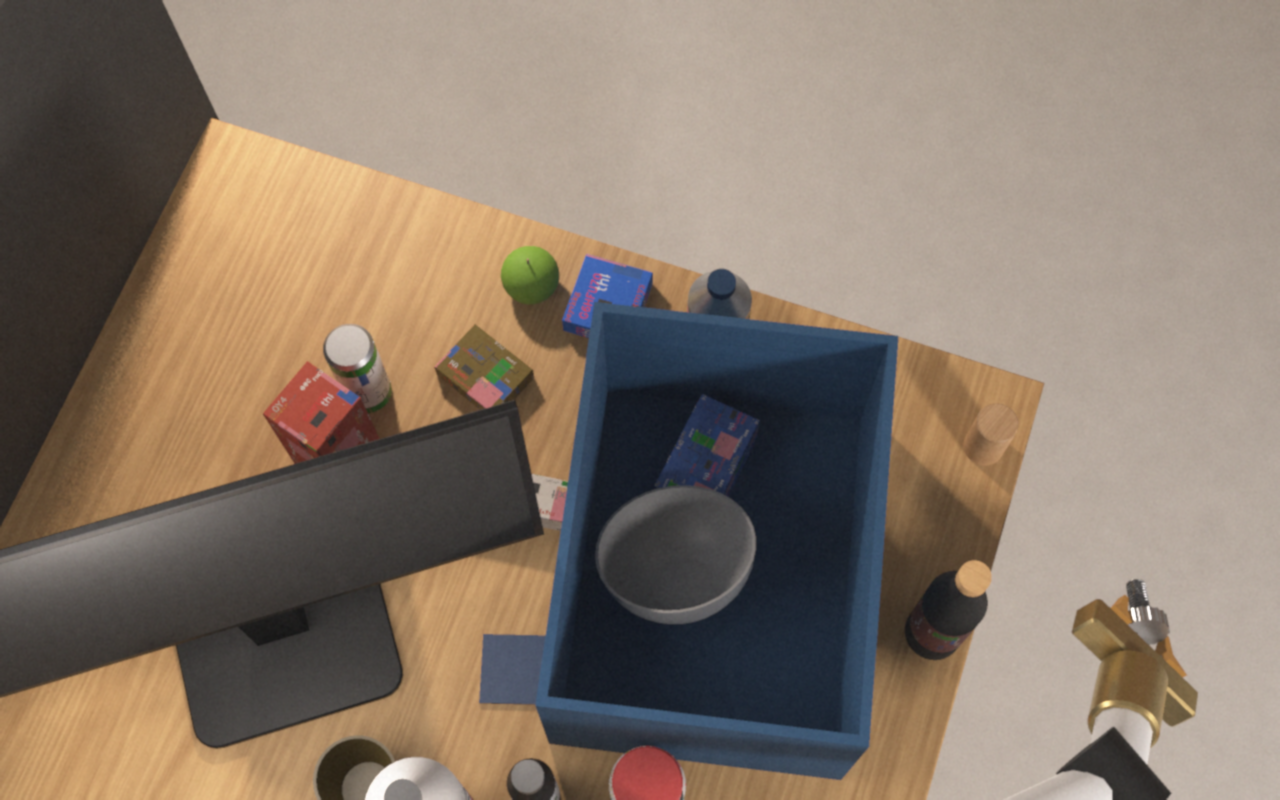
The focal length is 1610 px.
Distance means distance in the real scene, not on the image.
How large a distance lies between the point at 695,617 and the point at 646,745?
5.46 inches

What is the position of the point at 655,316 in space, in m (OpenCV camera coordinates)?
(0.015, -0.082, 1.579)

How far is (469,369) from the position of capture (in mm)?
1769

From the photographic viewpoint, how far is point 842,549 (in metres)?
1.718

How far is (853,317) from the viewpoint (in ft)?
8.754

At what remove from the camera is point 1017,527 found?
2539mm

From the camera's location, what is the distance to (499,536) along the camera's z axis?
1549 millimetres

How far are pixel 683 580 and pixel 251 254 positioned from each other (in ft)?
2.093

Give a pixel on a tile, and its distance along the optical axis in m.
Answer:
(510, 668), 1.673 m

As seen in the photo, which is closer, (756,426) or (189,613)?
(189,613)

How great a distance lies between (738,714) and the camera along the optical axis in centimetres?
165.6

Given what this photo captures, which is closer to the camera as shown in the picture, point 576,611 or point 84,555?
point 84,555

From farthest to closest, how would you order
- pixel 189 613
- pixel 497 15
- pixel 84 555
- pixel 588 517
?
1. pixel 497 15
2. pixel 588 517
3. pixel 189 613
4. pixel 84 555

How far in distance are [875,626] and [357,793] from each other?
0.559 m

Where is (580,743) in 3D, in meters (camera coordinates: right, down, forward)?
(-0.060, 0.346, 1.619)

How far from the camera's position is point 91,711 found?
1.662 metres

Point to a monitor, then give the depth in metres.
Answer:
(269, 574), 1.442 metres

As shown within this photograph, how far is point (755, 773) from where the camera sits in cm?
163.8

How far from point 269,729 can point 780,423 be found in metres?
0.630
